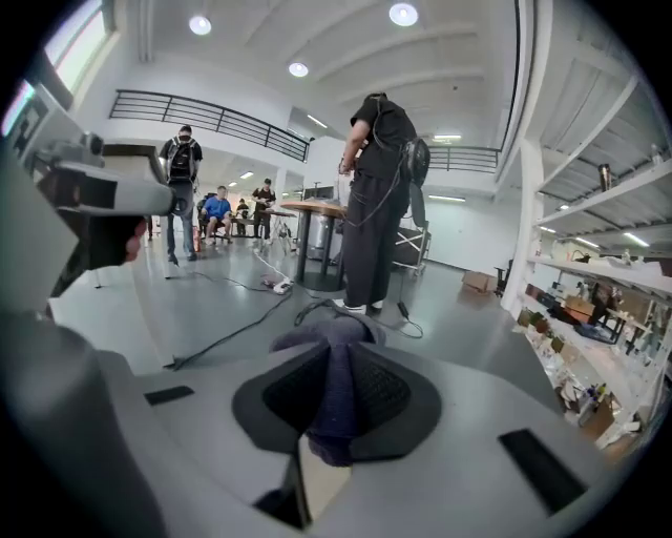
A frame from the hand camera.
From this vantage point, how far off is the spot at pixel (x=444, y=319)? Somewhere near 1164 millimeters.
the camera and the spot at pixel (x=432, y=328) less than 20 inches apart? No.
